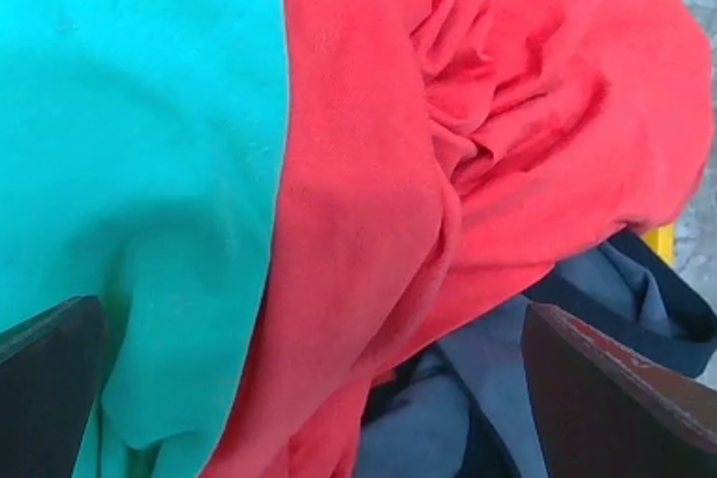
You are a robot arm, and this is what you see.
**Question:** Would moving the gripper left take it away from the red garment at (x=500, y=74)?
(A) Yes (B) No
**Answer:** (A) Yes

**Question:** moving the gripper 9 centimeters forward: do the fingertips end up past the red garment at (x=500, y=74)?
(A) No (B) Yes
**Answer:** (A) No

